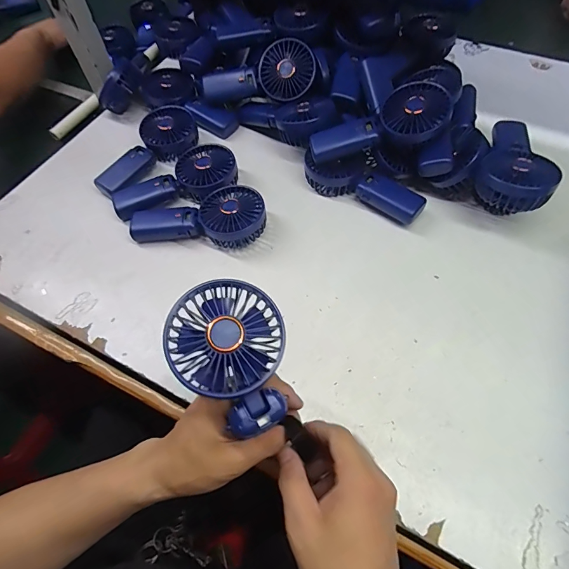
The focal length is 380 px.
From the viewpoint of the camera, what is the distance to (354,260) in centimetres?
51.5

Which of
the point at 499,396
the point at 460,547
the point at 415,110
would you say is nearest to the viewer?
the point at 460,547

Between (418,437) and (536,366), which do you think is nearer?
(418,437)

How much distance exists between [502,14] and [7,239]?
4.290 feet

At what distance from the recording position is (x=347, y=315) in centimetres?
47.0

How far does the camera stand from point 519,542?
1.138 ft

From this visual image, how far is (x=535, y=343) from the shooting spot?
0.448 metres

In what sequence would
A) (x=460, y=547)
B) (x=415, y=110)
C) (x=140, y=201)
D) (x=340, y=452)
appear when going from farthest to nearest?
(x=140, y=201) > (x=415, y=110) > (x=460, y=547) > (x=340, y=452)

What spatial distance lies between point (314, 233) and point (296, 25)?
348 millimetres

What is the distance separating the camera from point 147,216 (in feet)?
1.725

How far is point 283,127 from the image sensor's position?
1.794 feet

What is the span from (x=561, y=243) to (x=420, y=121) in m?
0.255

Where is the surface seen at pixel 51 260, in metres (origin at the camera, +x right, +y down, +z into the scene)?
(-0.323, -0.034, 0.532)

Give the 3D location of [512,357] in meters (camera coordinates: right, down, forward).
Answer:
(0.261, 0.084, 0.440)

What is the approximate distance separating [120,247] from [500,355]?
501 mm

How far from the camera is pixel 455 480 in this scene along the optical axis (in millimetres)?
374

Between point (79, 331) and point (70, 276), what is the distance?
0.290 ft

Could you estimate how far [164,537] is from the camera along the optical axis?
490mm

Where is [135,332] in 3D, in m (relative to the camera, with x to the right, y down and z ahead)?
(-0.181, 0.058, 0.467)

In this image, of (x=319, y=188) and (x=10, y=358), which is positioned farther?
(x=10, y=358)

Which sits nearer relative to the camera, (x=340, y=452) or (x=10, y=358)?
(x=340, y=452)

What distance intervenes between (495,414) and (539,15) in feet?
3.696

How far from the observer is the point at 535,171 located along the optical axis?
451mm
